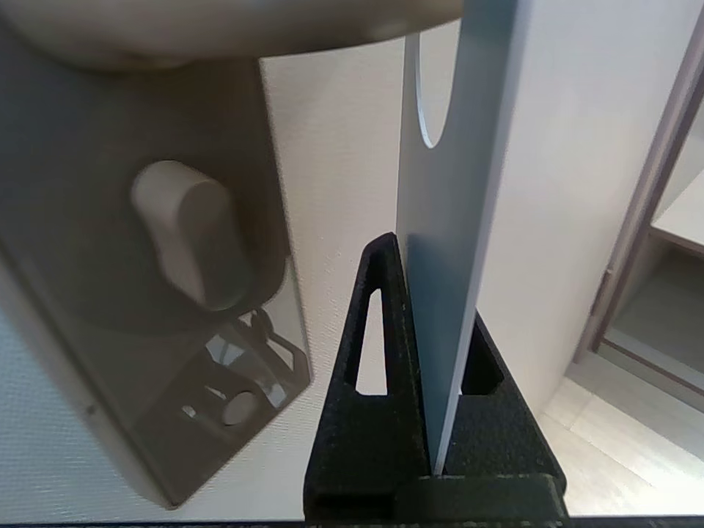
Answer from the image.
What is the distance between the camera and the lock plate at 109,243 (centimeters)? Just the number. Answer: 14.8
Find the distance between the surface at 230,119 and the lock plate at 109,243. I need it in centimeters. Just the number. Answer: 5.5
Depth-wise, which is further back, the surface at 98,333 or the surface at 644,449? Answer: surface at 644,449
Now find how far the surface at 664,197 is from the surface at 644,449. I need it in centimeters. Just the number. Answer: 52.7
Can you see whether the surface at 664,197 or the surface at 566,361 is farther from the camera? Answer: surface at 566,361
